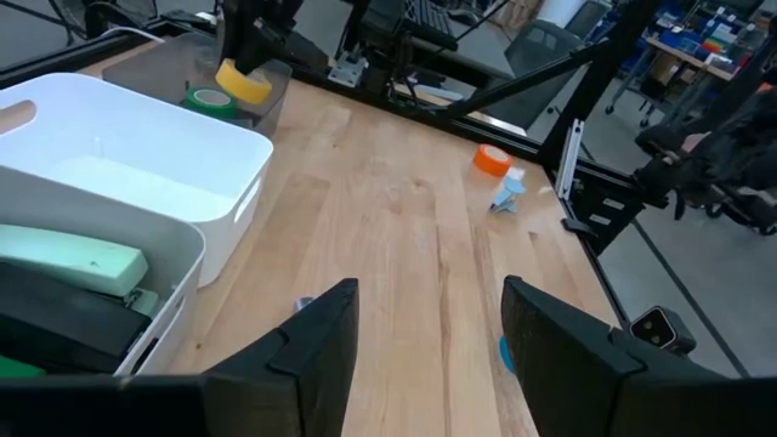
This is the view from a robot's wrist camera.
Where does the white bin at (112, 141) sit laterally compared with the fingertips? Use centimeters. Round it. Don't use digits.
Left: twenty-eight centimetres.

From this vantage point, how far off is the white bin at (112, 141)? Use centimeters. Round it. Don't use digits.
Thirty-seven centimetres.

